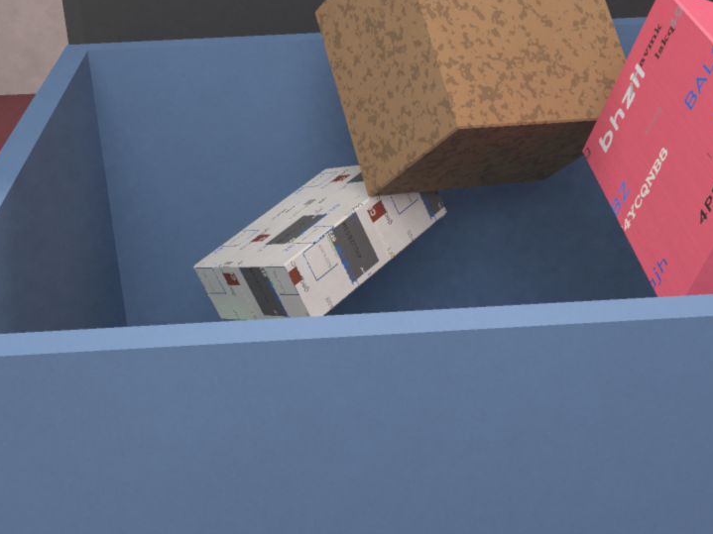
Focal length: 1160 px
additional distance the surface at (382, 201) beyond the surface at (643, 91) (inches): 3
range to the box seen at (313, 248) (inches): 19
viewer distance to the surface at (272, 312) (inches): 19
